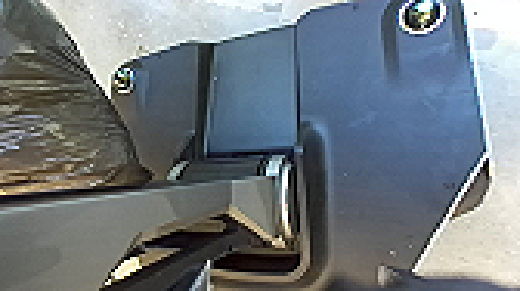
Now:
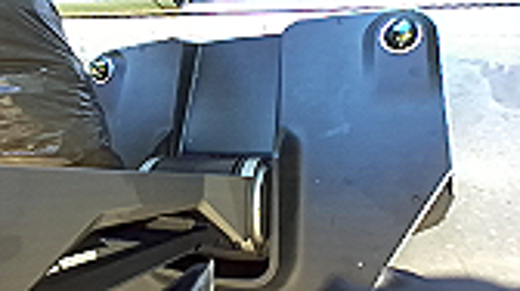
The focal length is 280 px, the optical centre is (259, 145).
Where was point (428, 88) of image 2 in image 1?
[456, 68]
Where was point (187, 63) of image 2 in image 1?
[204, 64]
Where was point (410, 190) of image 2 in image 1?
[442, 177]
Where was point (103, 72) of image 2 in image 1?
[125, 81]
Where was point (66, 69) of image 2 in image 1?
[93, 90]
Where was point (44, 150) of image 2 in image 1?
[80, 171]
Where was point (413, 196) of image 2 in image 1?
[446, 183]
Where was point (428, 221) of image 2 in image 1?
[465, 206]
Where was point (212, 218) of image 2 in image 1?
[241, 220]
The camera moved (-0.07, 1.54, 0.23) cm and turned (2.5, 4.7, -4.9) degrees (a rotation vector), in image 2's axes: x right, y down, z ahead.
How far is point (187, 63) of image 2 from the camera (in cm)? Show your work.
In image 1: (204, 64)
Lens distortion: small
With the camera's turn undone = (204, 64) rotated by (-2.5, -4.7, 4.9) degrees = (187, 70)
Parallax in y = 70 - 63 = 7 px, too small to triangulate
Depth by eye ~ 56.4 cm
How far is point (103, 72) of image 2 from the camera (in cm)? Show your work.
In image 1: (125, 81)
Lens distortion: small
With the camera's turn undone = (125, 81) rotated by (-2.5, -4.7, 4.9) degrees = (103, 79)
Parallax in y = 79 - 72 = 7 px, too small to triangulate
Depth by eye ~ 57.6 cm
